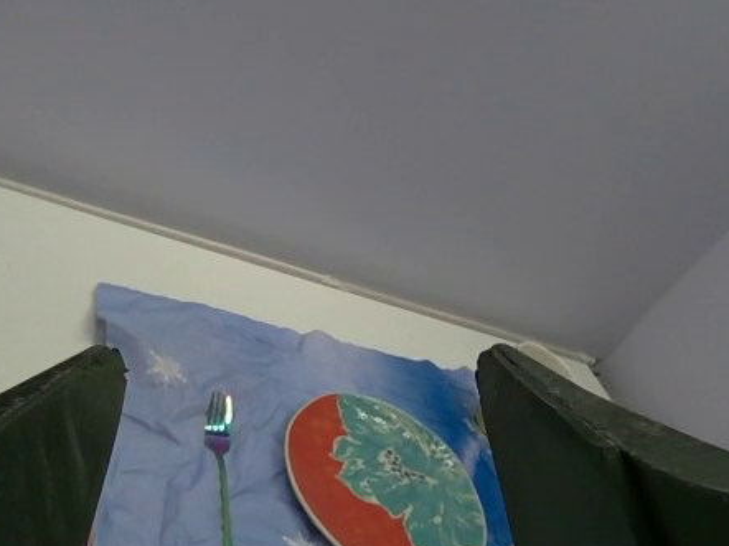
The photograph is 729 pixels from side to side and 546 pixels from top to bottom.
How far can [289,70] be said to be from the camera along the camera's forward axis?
727mm

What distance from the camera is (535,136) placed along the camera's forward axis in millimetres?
855

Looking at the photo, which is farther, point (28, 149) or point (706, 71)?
point (706, 71)

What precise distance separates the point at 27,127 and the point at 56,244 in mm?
144

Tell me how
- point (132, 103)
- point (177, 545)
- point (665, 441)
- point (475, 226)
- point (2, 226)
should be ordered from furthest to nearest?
point (475, 226) → point (132, 103) → point (2, 226) → point (177, 545) → point (665, 441)

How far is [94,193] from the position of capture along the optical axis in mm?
765

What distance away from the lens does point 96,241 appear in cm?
70.7

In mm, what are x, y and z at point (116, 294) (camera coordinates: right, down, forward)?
(-253, 22, 642)

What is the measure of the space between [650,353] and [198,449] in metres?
0.828

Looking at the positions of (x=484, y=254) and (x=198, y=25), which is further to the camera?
(x=484, y=254)

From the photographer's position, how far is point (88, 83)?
26.93 inches

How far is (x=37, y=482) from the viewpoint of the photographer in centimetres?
10.3

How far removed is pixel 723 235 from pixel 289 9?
30.20 inches

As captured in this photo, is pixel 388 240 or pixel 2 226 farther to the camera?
pixel 388 240

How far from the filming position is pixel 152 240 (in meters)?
0.765

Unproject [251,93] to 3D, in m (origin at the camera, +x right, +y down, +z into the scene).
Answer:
(-0.130, -0.205, 0.734)

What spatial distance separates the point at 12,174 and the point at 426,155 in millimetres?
501

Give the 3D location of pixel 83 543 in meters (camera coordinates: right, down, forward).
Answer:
(-0.055, 0.053, 0.122)

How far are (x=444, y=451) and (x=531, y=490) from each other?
59.2cm

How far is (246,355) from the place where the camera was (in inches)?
26.27

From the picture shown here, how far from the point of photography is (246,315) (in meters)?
0.730

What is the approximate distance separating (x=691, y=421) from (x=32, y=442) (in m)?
1.072

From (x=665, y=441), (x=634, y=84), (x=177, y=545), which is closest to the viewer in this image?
(x=665, y=441)
